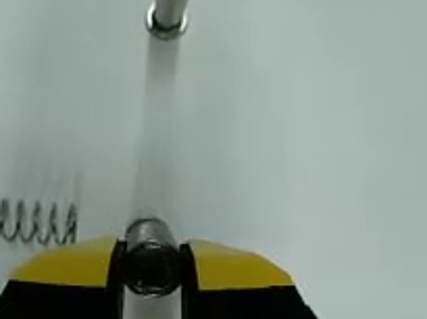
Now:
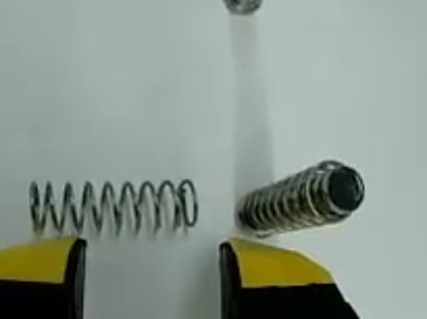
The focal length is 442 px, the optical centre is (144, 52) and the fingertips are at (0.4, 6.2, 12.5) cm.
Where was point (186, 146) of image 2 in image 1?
[84, 174]
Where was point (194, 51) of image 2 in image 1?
[109, 76]
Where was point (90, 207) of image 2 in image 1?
out of view
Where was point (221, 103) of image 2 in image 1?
[127, 132]
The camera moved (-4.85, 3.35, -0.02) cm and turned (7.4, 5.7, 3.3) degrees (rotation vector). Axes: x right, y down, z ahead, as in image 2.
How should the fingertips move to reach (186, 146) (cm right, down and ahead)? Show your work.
In image 1: (84, 174)
Lens distortion: small
Without the rotation = (84, 174) rotated by (-7.4, -5.7, -3.3) degrees = (44, 246)
Parallax in x = 44 - 186 = -142 px
Pixels from centre = 44 - 144 = -100 px
Depth = (focal length × move right - pixels from centre × move ahead) / parallax = (442 × (-4.85) - (-100) × (-0.02)) / (-142) = (-2143.7 - 2) / (-142) = -2145.7 / (-142) = 15.1 cm
Right of the camera = (x - centre x) × depth / focal length = (186 - 144) × 15.1 / 442 = 1.4 cm
Down from the camera = (y - centre y) × depth / focal length = (146 - 52) × 15.1 / 442 = 3.2 cm
From the fingertips = (right, down, depth) - fingertips = (1.4, 3.2, 15.1) - (0.4, 6.2, 12.5) = (1.0, -3.0, 2.6) cm
Would closing now pinch that exact spot? no
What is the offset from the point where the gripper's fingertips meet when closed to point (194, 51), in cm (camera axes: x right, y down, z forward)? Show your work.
In image 1: (109, 76)
Lens distortion: small
Without the rotation = (109, 76) rotated by (-7.4, -5.7, -3.3) degrees = (66, 138)
Parallax in x = 66 - 194 = -128 px
Pixels from centre = 66 - 144 = -78 px
Depth = (focal length × move right - pixels from centre × move ahead) / parallax = (442 × (-4.85) - (-78) × (-0.02)) / (-128) = (-2143.7 - 1.56) / (-128) = -2145.26 / (-128) = 16.8 cm
Right of the camera = (x - centre x) × depth / focal length = (194 - 144) × 16.8 / 442 = 1.9 cm
Down from the camera = (y - centre y) × depth / focal length = (51 - 52) × 16.8 / 442 = 0.0 cm
From the fingertips = (right, down, depth) - fingertips = (1.9, 0.0, 16.8) - (0.4, 6.2, 12.5) = (1.5, -6.2, 4.3) cm
Would closing now pinch that exact spot? no
